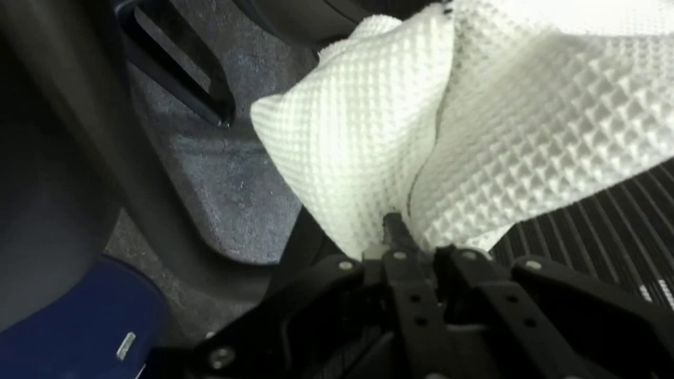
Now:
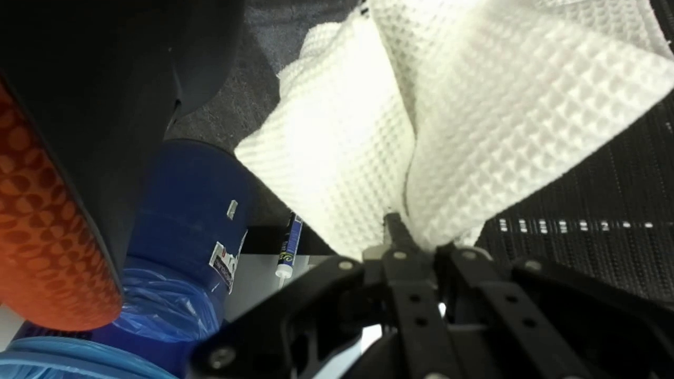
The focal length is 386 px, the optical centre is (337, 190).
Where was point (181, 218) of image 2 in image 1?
[49, 366]
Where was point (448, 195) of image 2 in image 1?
moved
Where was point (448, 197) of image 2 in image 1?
moved
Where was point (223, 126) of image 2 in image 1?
[134, 242]
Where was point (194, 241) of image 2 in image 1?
out of view
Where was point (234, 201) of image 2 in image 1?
[130, 333]
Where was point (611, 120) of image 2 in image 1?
moved
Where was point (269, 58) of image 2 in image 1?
[193, 184]
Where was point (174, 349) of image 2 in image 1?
out of view
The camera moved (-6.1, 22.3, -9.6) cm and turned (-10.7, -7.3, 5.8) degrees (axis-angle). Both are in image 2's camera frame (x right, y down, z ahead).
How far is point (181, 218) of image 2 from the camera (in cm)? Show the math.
Same point in image 1: (49, 366)
Lens distortion: small
Without the rotation = (49, 366) rotated by (10.7, 7.3, -5.8) degrees = (147, 297)
Parallax in y = 297 - 218 = 79 px
Pixels from centre = 297 - 190 = 107 px
Depth = (focal length · move down - pixels from centre · move ahead) / parallax = (386 · 22.3 - 107 · (-9.6)) / 79 = (8607.8 - (-1027.2)) / 79 = 9635 / 79 = 122.0 cm
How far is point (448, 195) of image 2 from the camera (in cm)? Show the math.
Same point in image 1: it moved, so can't triangulate
Depth by eye ≈ 14.0 cm
